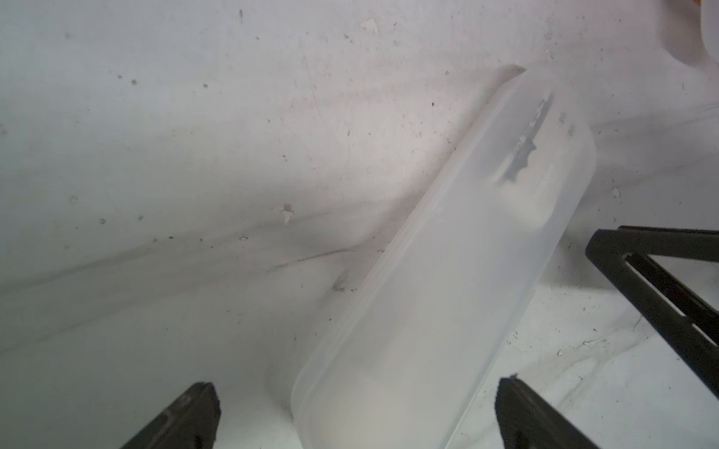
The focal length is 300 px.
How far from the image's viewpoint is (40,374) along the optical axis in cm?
9.1

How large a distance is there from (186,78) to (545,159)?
0.632ft

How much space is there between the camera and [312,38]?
0.127 metres

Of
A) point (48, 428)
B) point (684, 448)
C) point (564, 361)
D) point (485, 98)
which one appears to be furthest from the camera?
point (684, 448)

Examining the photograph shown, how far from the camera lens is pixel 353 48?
13.5 cm

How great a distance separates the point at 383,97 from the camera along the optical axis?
0.141 m

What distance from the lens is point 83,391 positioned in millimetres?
96

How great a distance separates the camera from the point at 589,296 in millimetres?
206

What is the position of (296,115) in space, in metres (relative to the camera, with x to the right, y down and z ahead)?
(-0.027, -0.043, 0.124)

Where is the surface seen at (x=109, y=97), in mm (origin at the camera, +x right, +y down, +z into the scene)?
(-86, -41, 98)

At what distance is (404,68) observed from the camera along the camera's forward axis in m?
0.145

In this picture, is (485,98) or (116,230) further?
(485,98)

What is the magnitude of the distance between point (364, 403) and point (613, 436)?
20.2cm

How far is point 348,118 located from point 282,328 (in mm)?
90

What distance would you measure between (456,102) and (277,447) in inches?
6.77

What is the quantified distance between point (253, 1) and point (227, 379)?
141mm

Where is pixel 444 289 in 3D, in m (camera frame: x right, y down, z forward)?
(0.043, 0.031, 0.157)

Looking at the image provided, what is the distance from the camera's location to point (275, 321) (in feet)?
0.400

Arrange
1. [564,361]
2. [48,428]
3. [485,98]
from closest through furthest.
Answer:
[48,428], [485,98], [564,361]

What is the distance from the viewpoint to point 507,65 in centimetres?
17.3

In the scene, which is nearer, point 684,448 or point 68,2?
point 68,2

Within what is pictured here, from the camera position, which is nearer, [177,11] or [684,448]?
[177,11]

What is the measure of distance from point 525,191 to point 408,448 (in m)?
0.144
